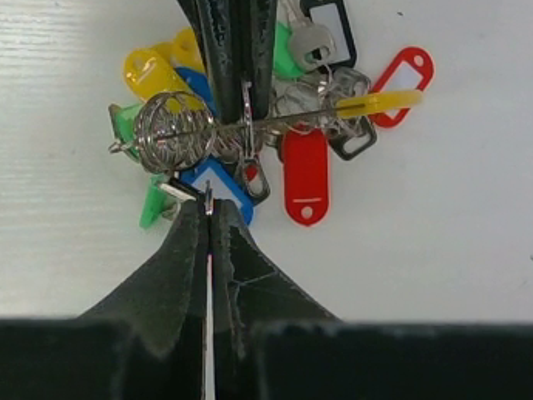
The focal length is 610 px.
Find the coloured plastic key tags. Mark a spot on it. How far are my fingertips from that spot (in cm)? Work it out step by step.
Where the fingertips would meet: pixel (212, 211), depth ≈ 14.9 cm
Coloured plastic key tags: pixel (306, 179), depth ≈ 29.2 cm
Forward = object depth − fingertip depth = 29.2 − 14.9 = 14.3 cm
Right of the fingertips ≈ 4.4 cm
Down from the fingertips ≈ 0.1 cm
Total distance = √(forward² + right² + down²) = √(14.3² + 4.4² + 0.1²) = 15.0 cm
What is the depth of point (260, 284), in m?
0.091
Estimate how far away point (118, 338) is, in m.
0.034
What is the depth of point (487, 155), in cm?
31.6
